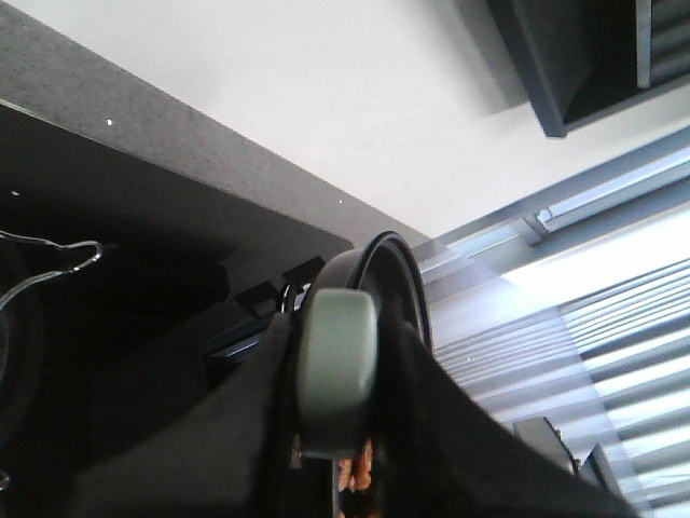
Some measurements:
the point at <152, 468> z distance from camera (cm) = 6.1
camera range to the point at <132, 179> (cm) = 44.4
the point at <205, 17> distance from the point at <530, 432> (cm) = 42.7
